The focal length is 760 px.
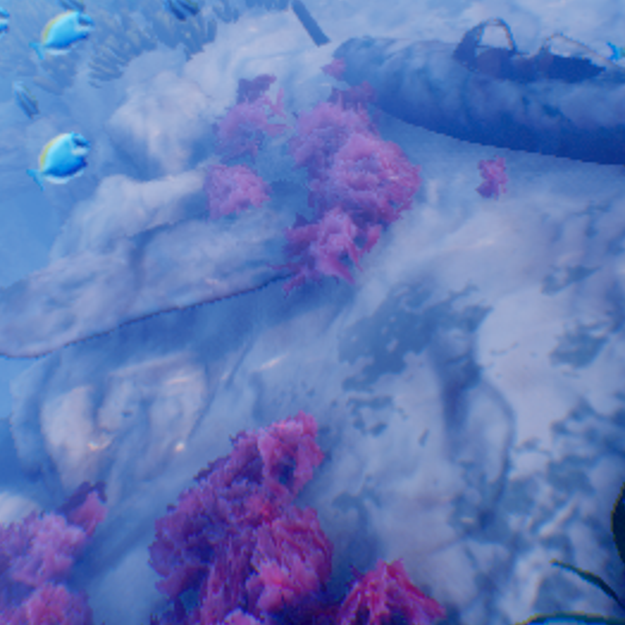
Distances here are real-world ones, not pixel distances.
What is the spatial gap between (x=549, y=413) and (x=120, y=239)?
240 inches

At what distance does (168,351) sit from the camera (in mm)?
9385

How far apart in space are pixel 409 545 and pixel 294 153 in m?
5.63

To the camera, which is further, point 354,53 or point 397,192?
point 354,53

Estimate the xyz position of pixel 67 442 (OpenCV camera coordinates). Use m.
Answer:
(-2.76, 1.36, 8.91)

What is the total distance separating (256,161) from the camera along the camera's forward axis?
10.9 meters

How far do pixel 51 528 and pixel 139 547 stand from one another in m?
1.01

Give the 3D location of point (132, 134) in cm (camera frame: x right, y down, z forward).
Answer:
(-291, -288, 1180)

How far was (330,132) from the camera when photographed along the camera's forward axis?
31.6ft

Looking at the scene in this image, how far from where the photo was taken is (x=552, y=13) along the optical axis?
1086 cm

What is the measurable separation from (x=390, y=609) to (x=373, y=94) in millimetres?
7382

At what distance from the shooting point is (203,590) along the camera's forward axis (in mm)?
5429

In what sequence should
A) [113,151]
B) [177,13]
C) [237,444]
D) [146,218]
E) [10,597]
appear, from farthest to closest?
1. [113,151]
2. [146,218]
3. [177,13]
4. [10,597]
5. [237,444]

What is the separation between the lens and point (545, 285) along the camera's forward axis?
646cm

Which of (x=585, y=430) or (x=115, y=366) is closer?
(x=585, y=430)

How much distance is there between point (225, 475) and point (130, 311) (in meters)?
2.68

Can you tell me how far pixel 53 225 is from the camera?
15.6 meters

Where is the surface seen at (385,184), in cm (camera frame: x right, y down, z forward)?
(82, -151, 870)

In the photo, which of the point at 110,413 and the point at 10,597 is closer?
the point at 10,597

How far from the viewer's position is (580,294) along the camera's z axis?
6.10 m

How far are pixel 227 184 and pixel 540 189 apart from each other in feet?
13.1

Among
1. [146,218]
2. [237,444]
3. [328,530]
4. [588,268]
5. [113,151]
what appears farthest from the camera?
[113,151]

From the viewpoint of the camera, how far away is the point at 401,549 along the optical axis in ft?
17.3
